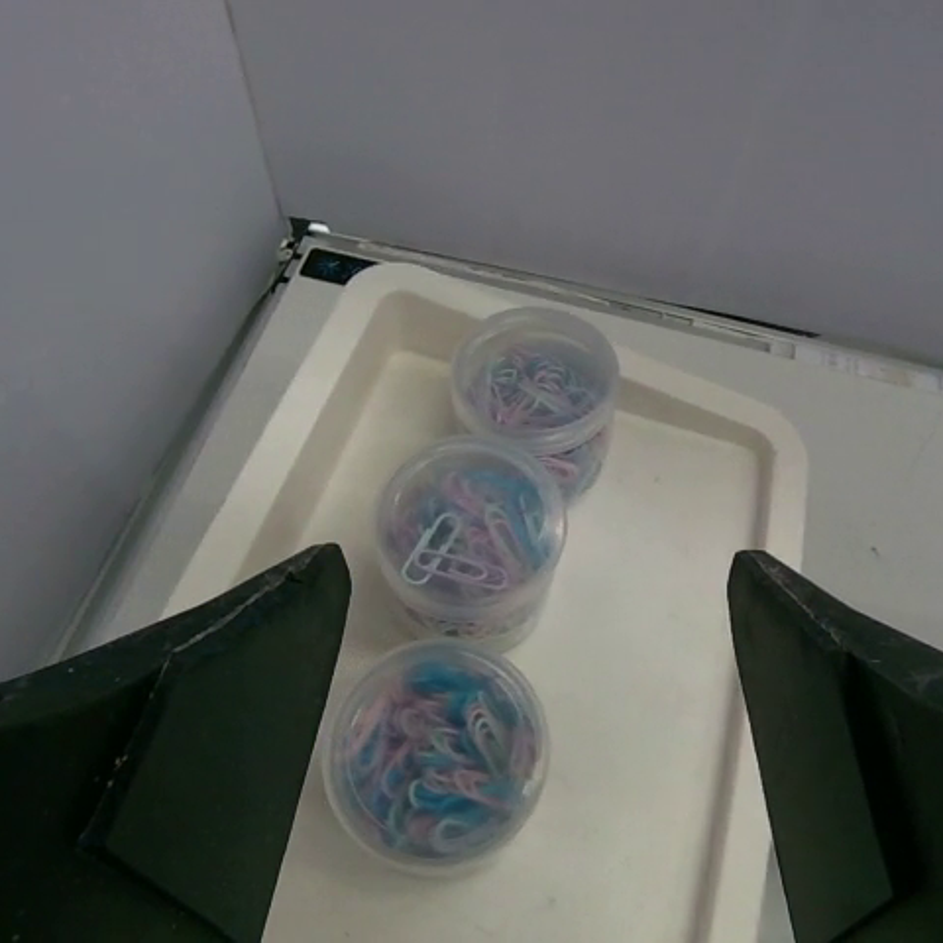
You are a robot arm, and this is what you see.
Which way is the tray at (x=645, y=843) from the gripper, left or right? Confirmed: right.
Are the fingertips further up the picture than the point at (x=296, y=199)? No.
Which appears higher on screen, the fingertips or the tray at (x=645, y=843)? In the photo, the fingertips appear higher than the tray at (x=645, y=843).
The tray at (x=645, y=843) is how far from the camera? Somewhere near 24.4 centimetres.
